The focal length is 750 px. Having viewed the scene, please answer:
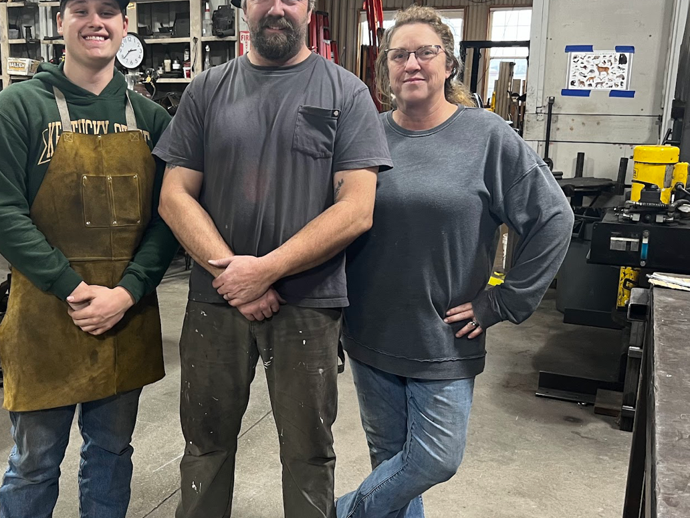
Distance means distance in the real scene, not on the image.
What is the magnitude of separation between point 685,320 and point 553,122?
3554mm

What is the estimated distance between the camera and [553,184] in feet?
5.71

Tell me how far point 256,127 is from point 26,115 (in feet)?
1.69

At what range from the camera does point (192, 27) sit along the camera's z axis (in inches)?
235

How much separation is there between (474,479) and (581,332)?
2.17m

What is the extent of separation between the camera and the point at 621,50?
5.01 meters

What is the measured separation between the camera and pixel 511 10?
492 inches

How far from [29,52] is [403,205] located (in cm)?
625

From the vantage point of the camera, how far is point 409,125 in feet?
5.76

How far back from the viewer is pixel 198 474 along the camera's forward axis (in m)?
1.73

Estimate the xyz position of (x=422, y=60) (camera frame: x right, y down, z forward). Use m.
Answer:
(0.17, -0.43, 1.67)

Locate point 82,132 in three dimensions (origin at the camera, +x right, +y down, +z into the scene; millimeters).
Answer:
(-599, -288, 1676)

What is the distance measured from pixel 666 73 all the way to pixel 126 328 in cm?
422

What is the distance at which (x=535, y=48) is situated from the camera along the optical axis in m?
5.14

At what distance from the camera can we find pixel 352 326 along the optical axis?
1784 millimetres

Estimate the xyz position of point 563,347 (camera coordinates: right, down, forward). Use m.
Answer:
(1.19, 0.49, 4.28)

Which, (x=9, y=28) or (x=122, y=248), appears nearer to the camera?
(x=122, y=248)

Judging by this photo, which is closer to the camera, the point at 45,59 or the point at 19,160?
the point at 19,160

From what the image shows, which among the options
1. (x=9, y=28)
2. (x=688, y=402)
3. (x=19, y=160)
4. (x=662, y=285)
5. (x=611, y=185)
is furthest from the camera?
(x=9, y=28)

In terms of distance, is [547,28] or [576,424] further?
[547,28]

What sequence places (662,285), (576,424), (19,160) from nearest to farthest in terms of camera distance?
(19,160) < (662,285) < (576,424)

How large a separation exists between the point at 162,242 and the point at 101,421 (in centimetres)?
46

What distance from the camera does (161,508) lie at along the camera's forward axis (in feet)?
7.67
